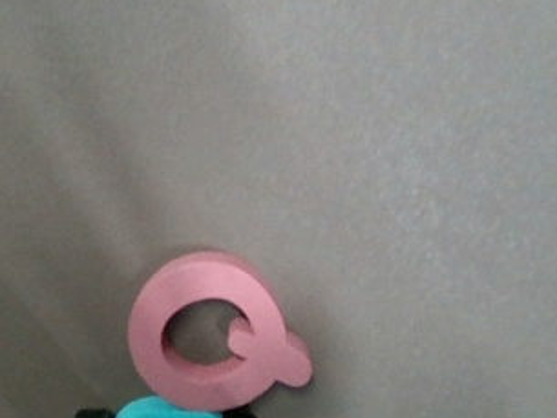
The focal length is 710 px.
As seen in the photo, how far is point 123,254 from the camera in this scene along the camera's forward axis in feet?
0.481

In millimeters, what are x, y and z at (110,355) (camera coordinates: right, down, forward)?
(-37, 32, 151)

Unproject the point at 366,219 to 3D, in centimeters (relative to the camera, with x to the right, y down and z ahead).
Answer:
(1.8, 0.2, 15.0)

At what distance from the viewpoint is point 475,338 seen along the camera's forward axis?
0.157m

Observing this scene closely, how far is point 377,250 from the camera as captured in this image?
0.151 metres

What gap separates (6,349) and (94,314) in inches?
0.83

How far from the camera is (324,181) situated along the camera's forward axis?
0.484 feet

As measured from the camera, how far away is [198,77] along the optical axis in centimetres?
14.1

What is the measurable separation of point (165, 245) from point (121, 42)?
4.2 cm

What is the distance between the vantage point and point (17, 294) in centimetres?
14.6

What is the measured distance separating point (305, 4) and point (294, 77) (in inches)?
0.56

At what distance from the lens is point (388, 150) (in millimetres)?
147

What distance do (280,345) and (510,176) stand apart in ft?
0.194

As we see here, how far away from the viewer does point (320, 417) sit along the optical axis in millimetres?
158

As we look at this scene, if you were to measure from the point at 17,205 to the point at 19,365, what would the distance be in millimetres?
36

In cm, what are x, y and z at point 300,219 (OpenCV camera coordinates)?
(0.4, 0.2, 14.9)

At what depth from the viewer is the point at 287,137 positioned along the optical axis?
145 mm

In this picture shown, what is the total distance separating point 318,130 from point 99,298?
0.058 m
